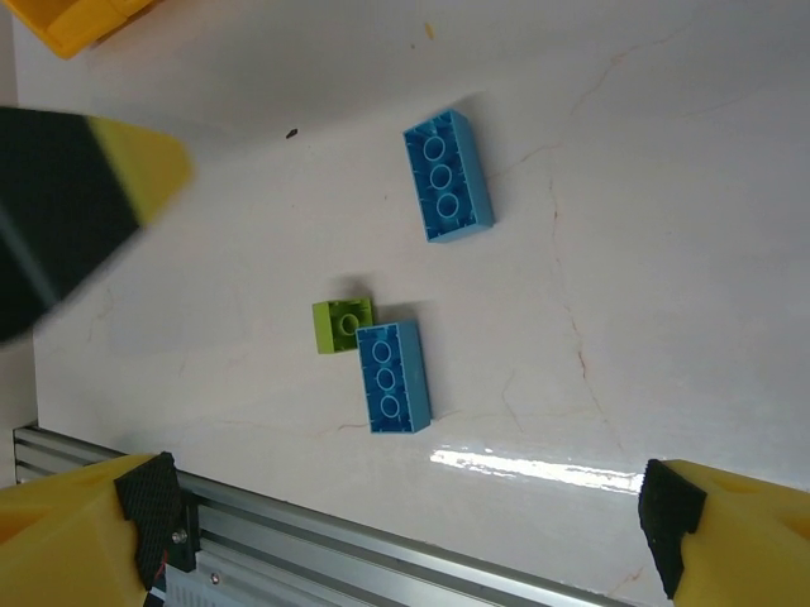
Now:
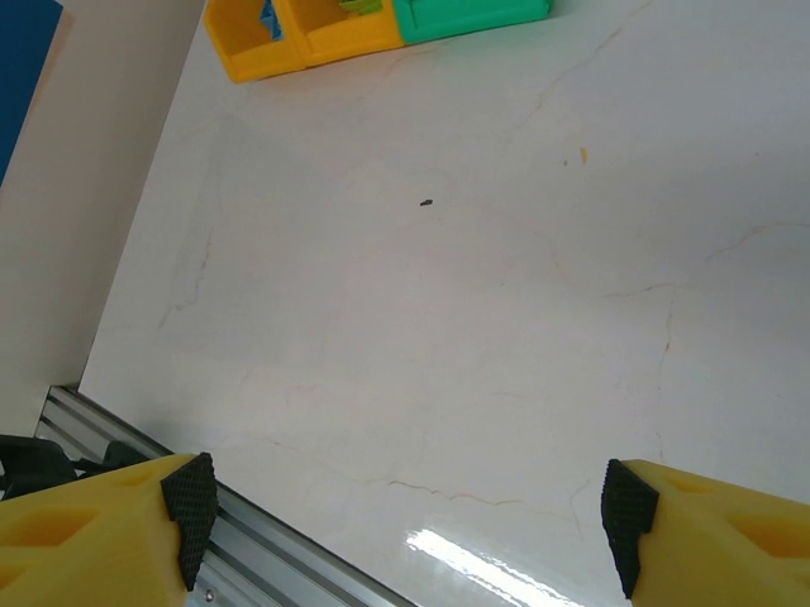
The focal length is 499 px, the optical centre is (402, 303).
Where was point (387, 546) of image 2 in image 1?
[356, 487]
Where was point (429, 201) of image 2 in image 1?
[294, 131]
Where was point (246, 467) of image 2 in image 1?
[211, 452]
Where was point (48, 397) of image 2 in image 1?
[16, 441]
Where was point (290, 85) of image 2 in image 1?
[124, 44]
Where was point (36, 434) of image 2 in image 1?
[17, 479]
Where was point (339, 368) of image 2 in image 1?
[262, 331]
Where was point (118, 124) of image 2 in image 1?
out of view
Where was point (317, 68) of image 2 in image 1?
[143, 17]
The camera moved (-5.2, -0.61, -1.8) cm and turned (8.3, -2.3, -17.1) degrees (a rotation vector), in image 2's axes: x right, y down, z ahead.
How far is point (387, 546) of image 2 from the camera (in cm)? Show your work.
In image 1: (356, 487)
Lens distortion: small
With the camera's turn undone = (356, 487) rotated by (-8.3, 2.3, 17.1) degrees = (307, 551)
Shift in x = 307 - 387 = -80 px
Pixels from centre = 307 - 402 = -95 px
Depth = (focal length * move right - pixels from centre * move ahead) / shift = (499 * (-5.2) - (-95) * (-1.8)) / (-80) = (-2594.8 - 171) / (-80) = -2765.8 / (-80) = 34.6 cm
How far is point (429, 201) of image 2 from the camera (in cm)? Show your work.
In image 1: (294, 131)
Lens distortion: small
With the camera's turn undone = (294, 131) rotated by (-8.3, 2.3, 17.1) degrees = (361, 189)
Shift in x = 361 - 429 = -68 px
Pixels from centre = 361 - 402 = -41 px
Depth = (focal length * move right - pixels from centre * move ahead) / shift = (499 * (-5.2) - (-41) * (-1.8)) / (-68) = (-2594.8 - 73.8) / (-68) = -2668.6 / (-68) = 39.2 cm
